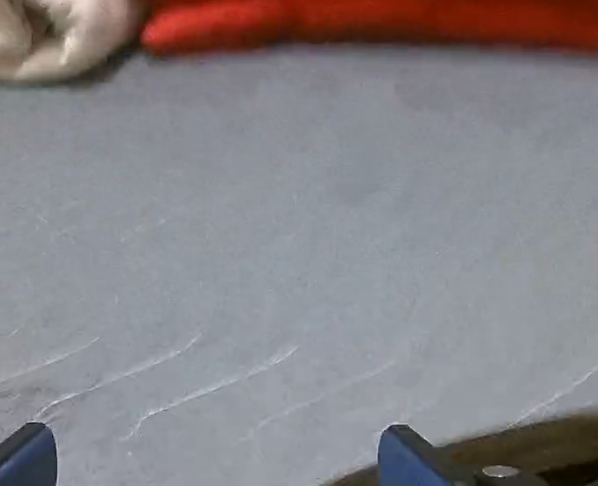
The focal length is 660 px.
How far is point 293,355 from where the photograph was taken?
0.34 m

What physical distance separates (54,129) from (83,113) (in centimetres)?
3.6

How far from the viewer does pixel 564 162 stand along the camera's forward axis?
47.9 centimetres

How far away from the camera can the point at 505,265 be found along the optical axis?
0.39 m

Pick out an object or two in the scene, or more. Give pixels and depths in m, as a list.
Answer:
- bed [239,216]: 0.438 m

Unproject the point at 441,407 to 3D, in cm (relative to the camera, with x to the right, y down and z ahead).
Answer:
(6.9, 7.8, 30.4)

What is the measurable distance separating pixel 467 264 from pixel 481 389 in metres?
0.10

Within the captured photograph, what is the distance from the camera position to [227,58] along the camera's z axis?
671mm

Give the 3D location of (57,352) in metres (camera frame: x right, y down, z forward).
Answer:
(-0.133, 0.060, 0.342)

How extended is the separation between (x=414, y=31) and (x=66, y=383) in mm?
482

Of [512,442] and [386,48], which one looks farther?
[386,48]

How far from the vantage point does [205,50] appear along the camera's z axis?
26.65 inches

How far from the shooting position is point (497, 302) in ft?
1.18

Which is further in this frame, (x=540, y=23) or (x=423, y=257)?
(x=540, y=23)

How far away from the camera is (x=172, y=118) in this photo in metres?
0.57

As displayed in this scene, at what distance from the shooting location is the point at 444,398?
309 mm

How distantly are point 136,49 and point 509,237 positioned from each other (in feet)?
1.61

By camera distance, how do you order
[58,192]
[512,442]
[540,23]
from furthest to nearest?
[540,23] → [58,192] → [512,442]
